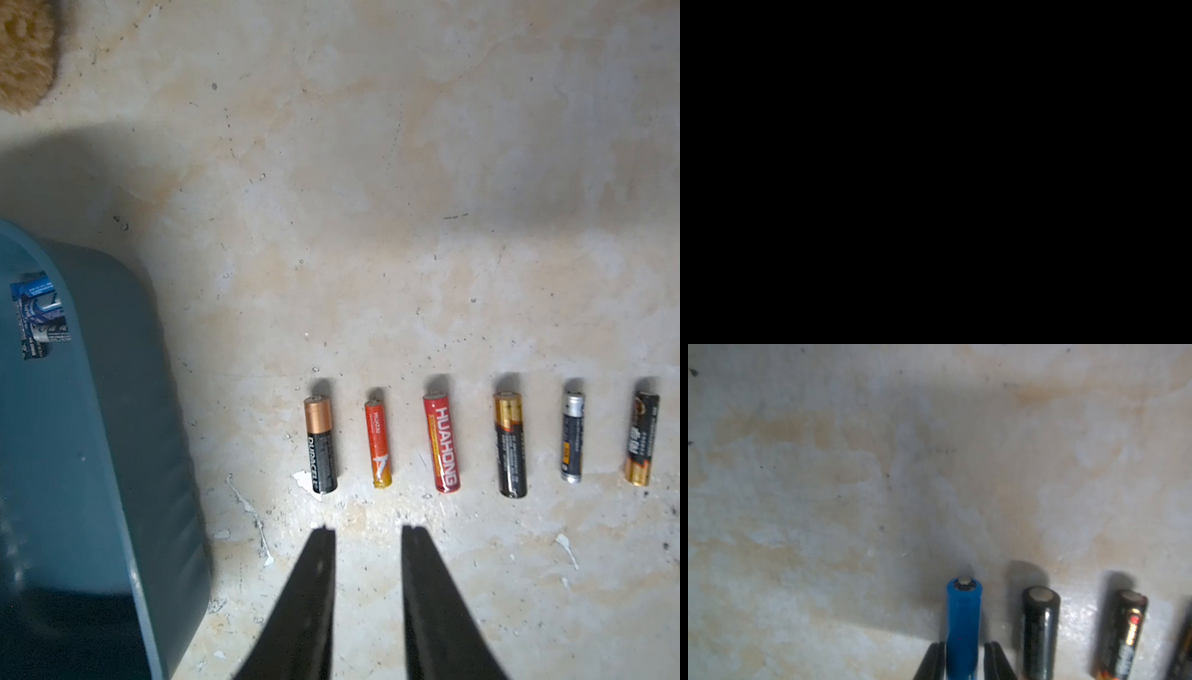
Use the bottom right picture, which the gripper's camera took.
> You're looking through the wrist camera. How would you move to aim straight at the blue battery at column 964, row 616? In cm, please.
left 0.2 centimeters; up 2.1 centimeters
